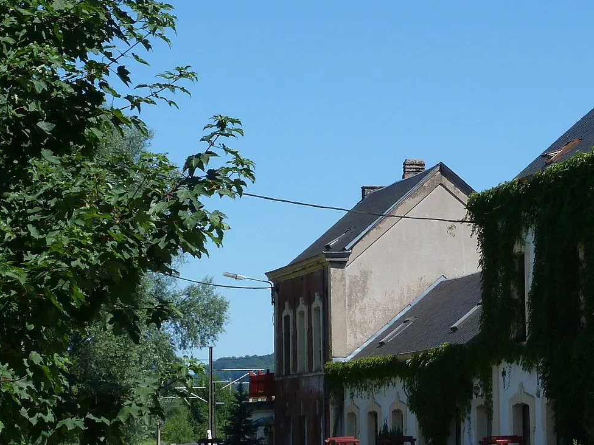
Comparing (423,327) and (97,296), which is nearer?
(97,296)

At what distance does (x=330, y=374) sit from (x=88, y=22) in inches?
1442

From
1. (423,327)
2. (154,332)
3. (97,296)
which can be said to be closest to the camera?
(97,296)

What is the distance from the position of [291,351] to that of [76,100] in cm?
4227

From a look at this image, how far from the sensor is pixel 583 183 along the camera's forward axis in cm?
2702

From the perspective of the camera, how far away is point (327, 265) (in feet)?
149

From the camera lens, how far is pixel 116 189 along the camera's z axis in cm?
880

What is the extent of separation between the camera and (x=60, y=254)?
7475 mm

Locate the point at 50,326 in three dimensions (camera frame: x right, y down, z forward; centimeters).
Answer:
(-139, 59, 769)

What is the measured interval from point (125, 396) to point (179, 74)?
8.18 feet

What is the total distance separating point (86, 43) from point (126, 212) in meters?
1.46

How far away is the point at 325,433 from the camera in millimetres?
45936

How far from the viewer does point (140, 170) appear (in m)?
9.39

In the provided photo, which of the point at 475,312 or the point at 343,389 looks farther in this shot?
the point at 343,389

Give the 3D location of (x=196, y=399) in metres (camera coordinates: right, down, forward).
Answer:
(-0.77, 1.37, 10.42)

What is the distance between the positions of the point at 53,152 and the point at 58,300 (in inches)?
64.2

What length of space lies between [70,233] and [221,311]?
61.0 meters

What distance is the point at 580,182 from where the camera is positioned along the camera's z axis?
27129 mm

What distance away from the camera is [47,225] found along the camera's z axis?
8.21 metres

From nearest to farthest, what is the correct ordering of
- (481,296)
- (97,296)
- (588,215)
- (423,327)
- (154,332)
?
(97,296) < (588,215) < (481,296) < (423,327) < (154,332)

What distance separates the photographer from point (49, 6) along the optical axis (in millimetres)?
8846

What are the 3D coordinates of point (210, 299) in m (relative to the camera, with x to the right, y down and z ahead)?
(-4.38, 3.91, 68.32)
